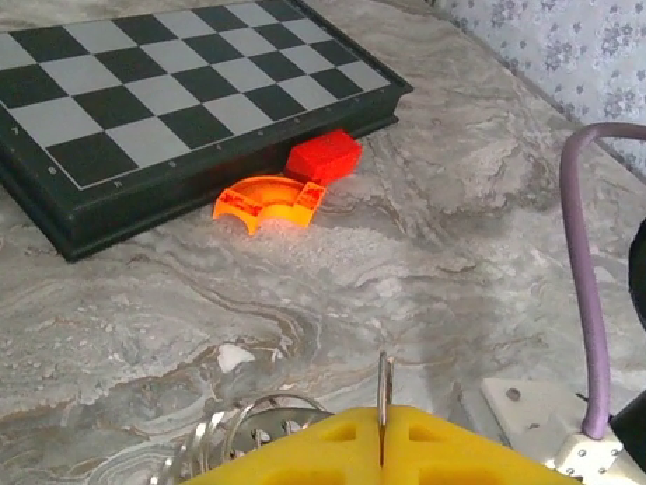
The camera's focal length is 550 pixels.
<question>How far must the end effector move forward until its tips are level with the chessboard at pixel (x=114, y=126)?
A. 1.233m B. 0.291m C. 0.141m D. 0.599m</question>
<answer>B</answer>
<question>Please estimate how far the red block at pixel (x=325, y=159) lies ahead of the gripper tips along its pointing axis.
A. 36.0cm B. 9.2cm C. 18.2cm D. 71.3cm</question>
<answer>A</answer>
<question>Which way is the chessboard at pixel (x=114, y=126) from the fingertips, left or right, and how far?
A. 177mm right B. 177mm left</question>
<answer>B</answer>
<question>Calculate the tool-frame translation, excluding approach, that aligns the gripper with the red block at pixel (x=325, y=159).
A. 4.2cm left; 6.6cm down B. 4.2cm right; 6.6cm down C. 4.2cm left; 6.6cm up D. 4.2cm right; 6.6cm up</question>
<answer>A</answer>
